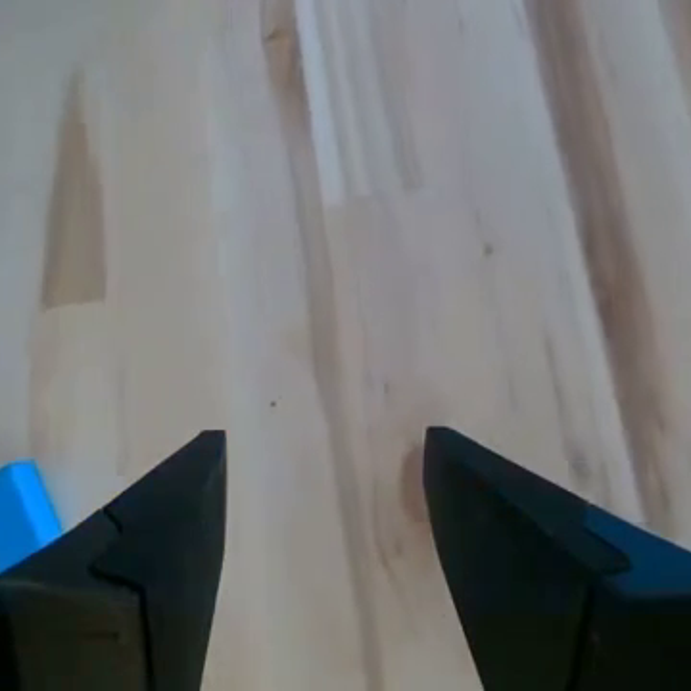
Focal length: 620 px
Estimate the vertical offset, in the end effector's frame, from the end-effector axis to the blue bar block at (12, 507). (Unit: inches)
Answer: You'd move 3.3 in down.
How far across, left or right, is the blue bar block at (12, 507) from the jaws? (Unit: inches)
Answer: Probably 4.3 in left.
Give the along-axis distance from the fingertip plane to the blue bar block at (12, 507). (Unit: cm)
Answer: 10.3 cm forward.
